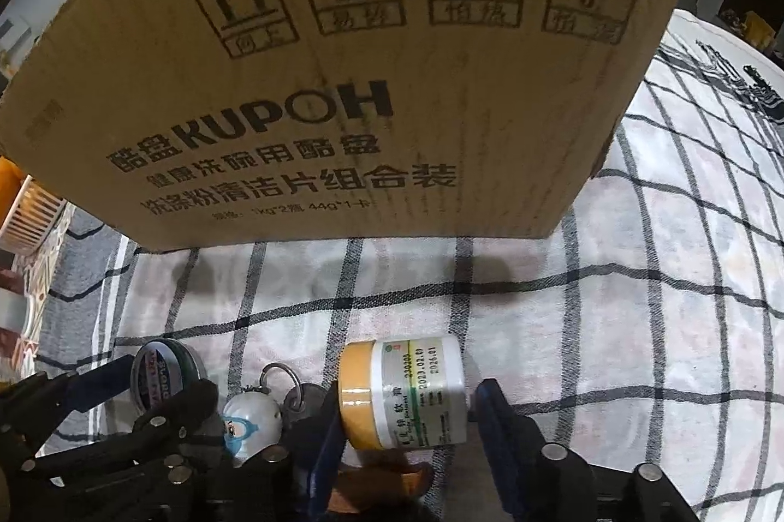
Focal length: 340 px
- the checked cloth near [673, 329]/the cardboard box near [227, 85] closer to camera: the cardboard box
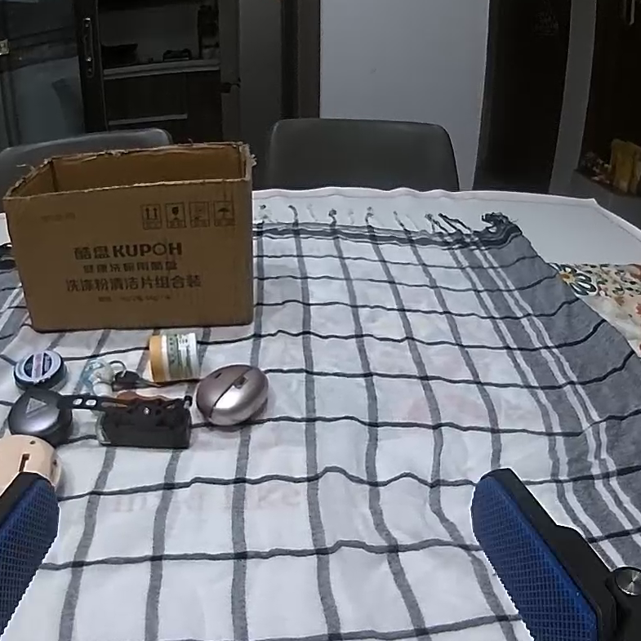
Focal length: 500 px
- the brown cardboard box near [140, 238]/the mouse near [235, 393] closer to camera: the mouse
